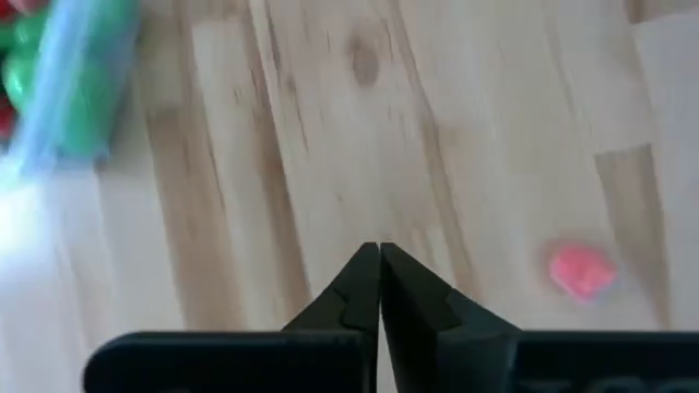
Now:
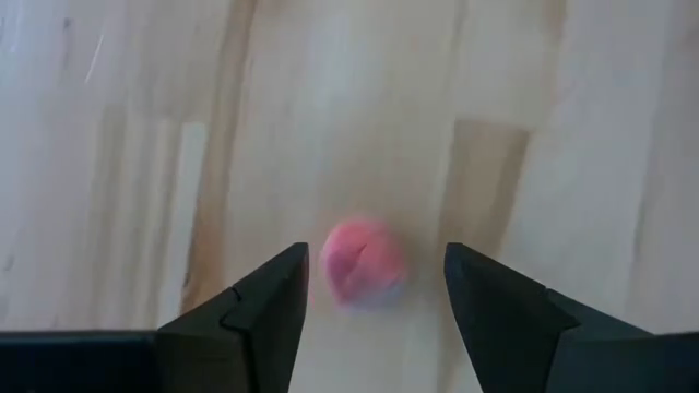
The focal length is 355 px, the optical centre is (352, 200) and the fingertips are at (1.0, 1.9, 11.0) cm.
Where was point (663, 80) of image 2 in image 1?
out of view
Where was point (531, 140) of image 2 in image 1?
[653, 151]
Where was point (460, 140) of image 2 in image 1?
[602, 170]
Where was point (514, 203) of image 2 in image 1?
[661, 200]
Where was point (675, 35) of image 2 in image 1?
out of view
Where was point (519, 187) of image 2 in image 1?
[659, 188]
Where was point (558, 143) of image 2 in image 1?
[676, 144]
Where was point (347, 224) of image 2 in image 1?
[561, 250]
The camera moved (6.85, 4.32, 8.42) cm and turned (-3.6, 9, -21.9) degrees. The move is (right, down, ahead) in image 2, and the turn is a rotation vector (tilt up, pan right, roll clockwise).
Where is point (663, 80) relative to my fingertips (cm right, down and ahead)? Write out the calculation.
In image 1: out of view, so can't triangulate
Estimated depth ≈ 14.6 cm
Right of the camera ≈ 13.0 cm
Down from the camera ≈ -5.0 cm
Offset = (right, down, depth) - fingertips = (13.0, -5.0, 14.6) - (1.0, 1.9, 11.0) = (12.0, -6.9, 3.6) cm
Between the fingers? no
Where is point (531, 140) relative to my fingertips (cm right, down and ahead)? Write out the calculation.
In image 1: (653, 151)
Lens distortion: small
Without the rotation = (653, 151) rotated by (3.6, -9, 21.9) degrees = (570, 229)
Shift in y = 229 - 140 = 89 px
Pixels from centre = 229 - 200 = 29 px
Depth = (focal length · move down - pixels from centre · move ahead) / shift = (355 · 4.32 - 29 · 8.42) / 89 = (1533.6 - 244.18) / 89 = 1289.42 / 89 = 14.5 cm
Right of the camera = (x - centre x) · depth / focal length = (531 - 352) · 14.5 / 355 = 7.3 cm
Down from the camera = (y - centre y) · depth / focal length = (140 - 200) · 14.5 / 355 = -2.5 cm
Offset = (right, down, depth) - fingertips = (7.3, -2.5, 14.5) - (1.0, 1.9, 11.0) = (6.3, -4.4, 3.5) cm
Between the fingers? no
